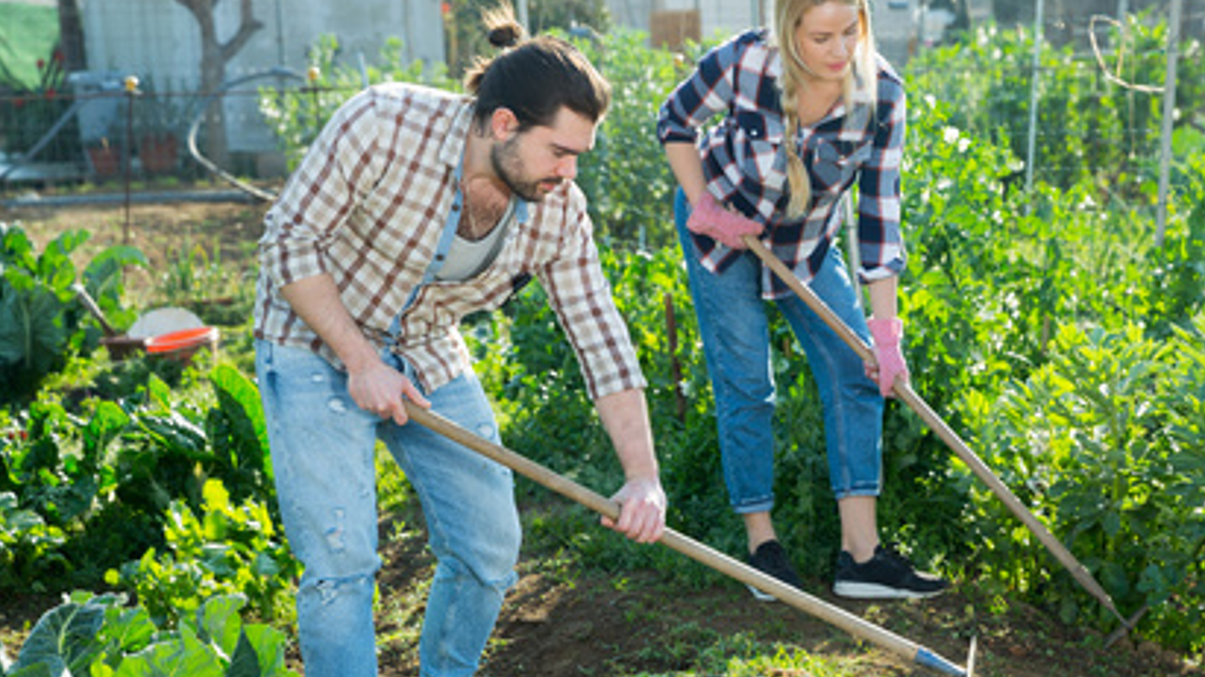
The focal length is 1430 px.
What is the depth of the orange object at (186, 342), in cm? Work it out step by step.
Edges: (144, 350), (219, 338)
Actual size ≈ 32.3 cm
Size in the image = √((219 - 144)² + (350 - 338)²) = 76 px
Depth = focal length · actual size / size in the image = 1430 · 32.3 / 76 = 607.7 cm
